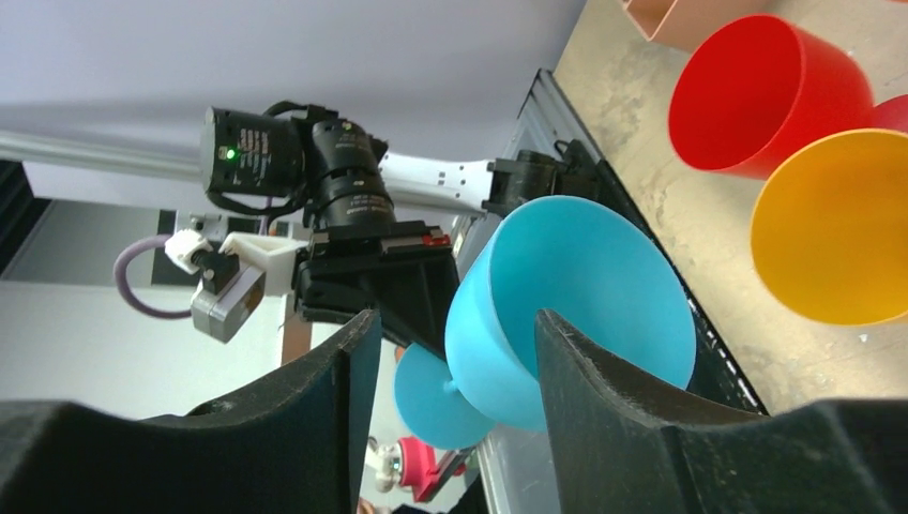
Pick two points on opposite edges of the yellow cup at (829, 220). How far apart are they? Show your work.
True span ≈ 8.2 cm
Endpoints: (829, 136), (829, 322)
Span in pixels = 322 - 136 = 186 px
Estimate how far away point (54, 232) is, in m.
2.68
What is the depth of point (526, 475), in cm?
73.4
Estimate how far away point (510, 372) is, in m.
0.15
